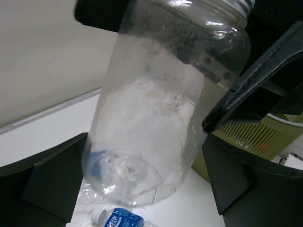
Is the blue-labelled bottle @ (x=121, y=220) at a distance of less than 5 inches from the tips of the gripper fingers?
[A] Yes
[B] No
[B]
